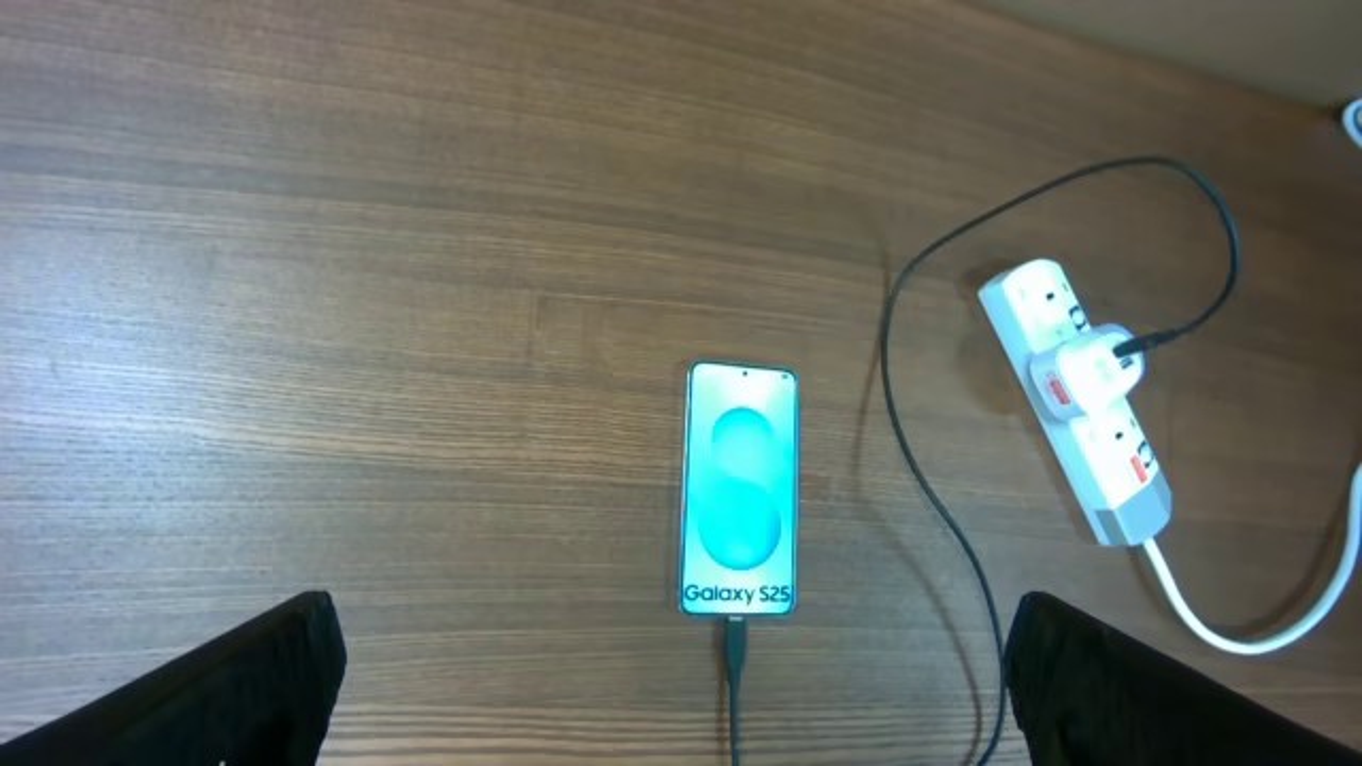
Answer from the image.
Suppose the phone is centered in the frame; which way should the camera turn to center the white plug block at x=1028, y=298 instead, right or left? Answer: right
Suppose the camera faces due south. Is the white plug block at x=1028, y=298 on the west or east side of the phone? Answer: west
